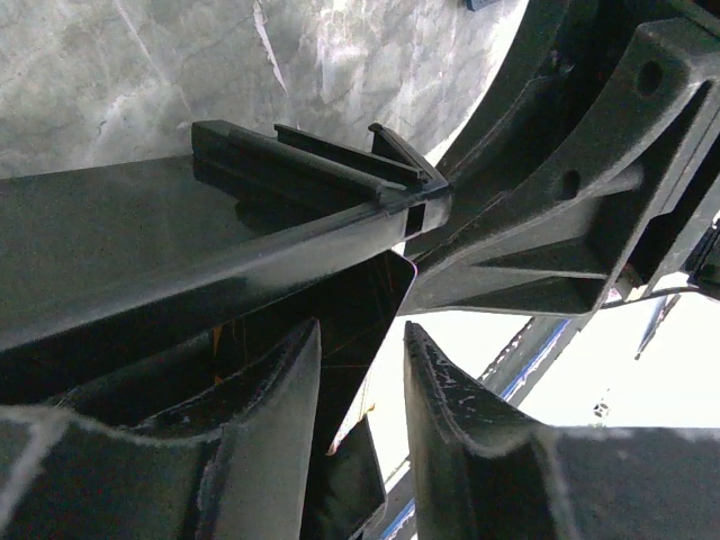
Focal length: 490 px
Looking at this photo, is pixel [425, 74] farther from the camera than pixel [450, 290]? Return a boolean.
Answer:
True
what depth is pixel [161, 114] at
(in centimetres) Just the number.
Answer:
14.1
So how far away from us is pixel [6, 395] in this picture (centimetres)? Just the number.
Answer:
6.2
